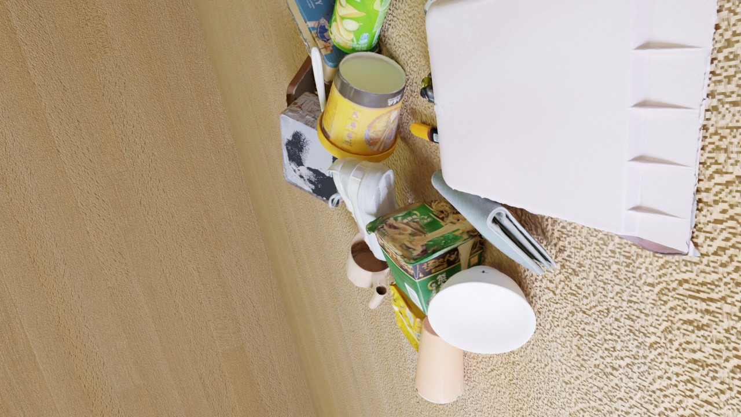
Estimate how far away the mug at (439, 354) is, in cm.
80.3
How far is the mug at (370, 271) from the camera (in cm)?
96.2
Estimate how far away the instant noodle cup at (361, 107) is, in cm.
73.3
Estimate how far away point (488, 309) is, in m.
0.582
